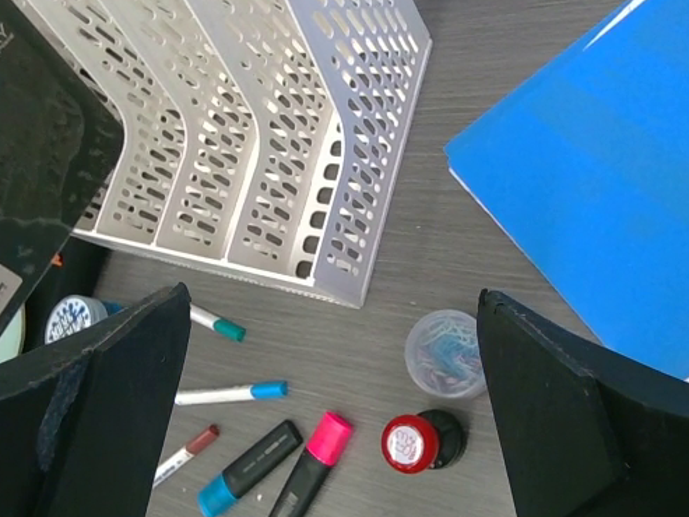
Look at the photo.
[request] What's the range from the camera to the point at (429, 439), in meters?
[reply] 0.343 m.
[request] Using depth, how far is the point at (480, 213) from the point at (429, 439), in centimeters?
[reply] 18.4 cm.
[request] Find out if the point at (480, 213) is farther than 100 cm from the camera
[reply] No.
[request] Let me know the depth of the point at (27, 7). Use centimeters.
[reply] 46.3 cm.
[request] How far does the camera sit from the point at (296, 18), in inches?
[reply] 12.6 in.
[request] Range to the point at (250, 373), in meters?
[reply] 0.494 m.
